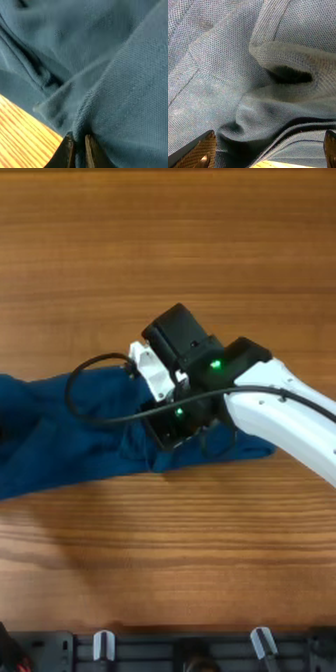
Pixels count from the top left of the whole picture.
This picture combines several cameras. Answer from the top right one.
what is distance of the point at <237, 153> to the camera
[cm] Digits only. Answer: 15.8
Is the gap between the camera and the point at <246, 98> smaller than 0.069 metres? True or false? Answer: False
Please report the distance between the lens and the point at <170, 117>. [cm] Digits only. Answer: 12.7
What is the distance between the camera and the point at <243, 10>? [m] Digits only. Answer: 0.099
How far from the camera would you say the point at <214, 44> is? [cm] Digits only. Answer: 10.3
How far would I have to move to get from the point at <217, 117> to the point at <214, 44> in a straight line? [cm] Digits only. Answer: 6.5
